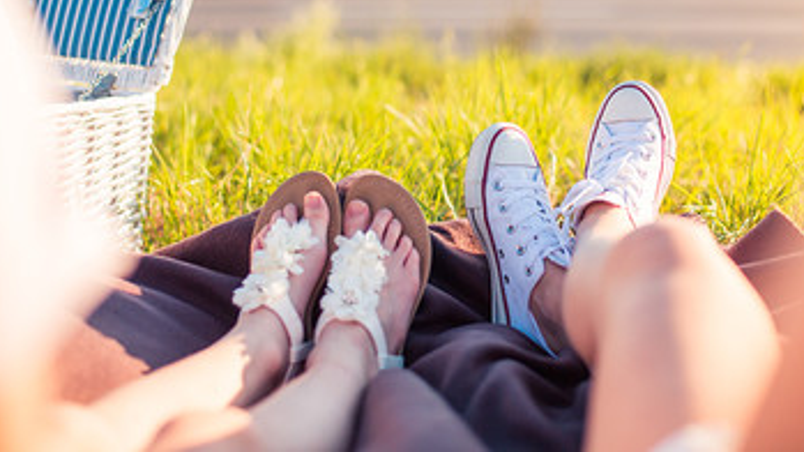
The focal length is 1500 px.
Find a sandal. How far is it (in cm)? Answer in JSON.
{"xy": [289, 259], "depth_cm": 151.8}
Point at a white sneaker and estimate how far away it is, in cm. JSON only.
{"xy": [512, 222], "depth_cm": 166.2}
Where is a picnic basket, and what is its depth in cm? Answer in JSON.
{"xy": [107, 33], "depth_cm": 181.7}
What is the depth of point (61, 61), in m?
1.834
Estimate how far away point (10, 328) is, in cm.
106.5
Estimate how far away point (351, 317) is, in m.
1.462
